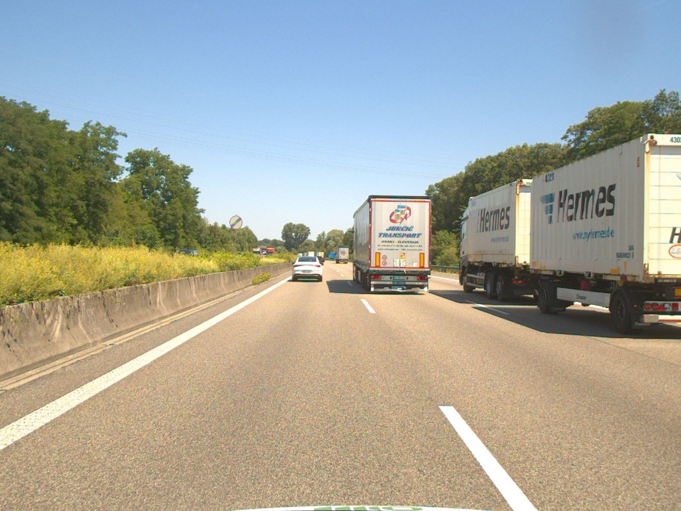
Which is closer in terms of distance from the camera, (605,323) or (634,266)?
(634,266)

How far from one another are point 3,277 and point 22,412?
316 centimetres

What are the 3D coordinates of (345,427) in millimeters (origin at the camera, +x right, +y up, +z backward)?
(43, -1489, -6262)

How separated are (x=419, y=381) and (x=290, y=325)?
7021mm

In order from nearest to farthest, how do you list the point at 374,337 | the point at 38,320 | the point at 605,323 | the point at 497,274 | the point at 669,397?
the point at 669,397 < the point at 38,320 < the point at 374,337 < the point at 605,323 < the point at 497,274

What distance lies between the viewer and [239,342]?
1227cm

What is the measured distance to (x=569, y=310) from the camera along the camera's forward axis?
1812 centimetres

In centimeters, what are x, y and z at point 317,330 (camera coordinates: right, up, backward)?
(-48, -149, -1432)

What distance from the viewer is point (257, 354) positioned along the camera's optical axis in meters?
10.7

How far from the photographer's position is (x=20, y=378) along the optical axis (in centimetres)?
845

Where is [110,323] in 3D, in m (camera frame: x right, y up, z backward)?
(-4.20, -1.19, -12.47)

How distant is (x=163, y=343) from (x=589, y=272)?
10143mm

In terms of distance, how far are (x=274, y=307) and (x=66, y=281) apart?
32.9 feet

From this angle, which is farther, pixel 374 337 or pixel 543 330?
pixel 543 330

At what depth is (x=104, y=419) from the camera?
252 inches

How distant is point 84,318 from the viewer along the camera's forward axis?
11.4 m

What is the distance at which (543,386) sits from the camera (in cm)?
830

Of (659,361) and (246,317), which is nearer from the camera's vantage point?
(659,361)

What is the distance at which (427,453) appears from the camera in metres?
5.41

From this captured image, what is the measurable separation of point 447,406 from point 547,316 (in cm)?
1201

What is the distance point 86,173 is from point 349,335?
68268mm

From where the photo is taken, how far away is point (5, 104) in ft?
183

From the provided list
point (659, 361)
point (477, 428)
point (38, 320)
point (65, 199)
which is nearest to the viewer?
point (477, 428)
